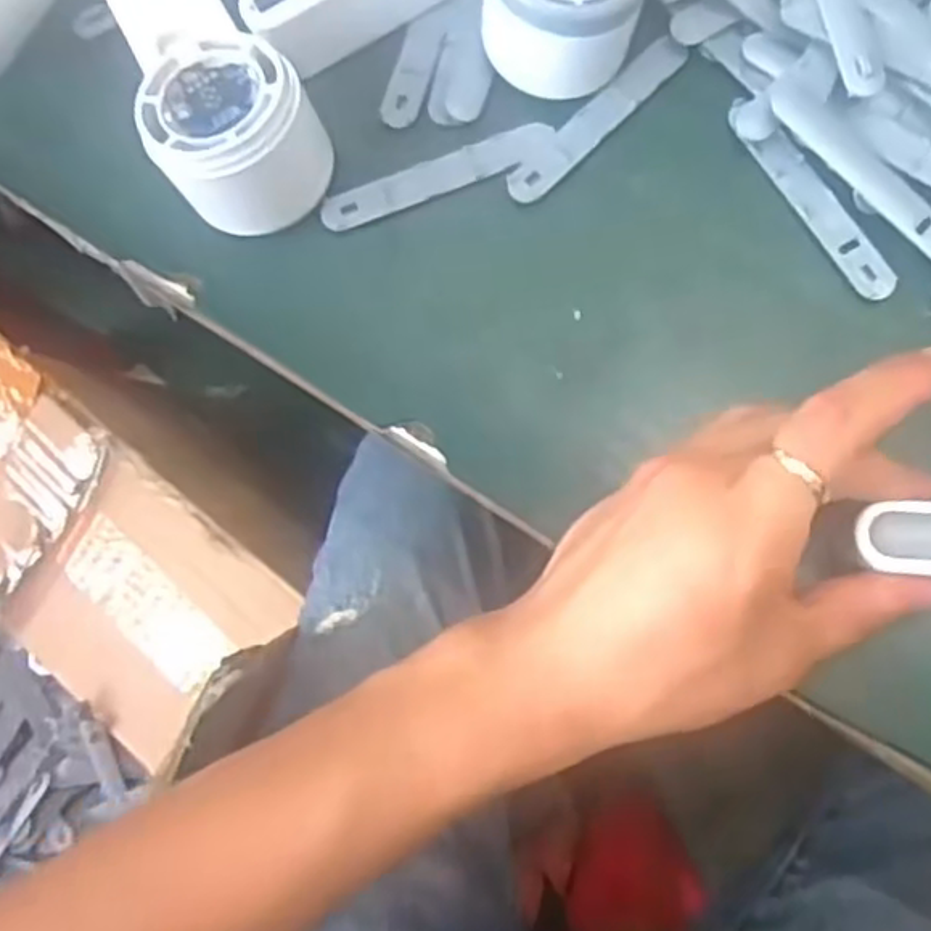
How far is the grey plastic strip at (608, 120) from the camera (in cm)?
37.9
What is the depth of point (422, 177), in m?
0.376
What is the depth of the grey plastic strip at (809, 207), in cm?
36.5
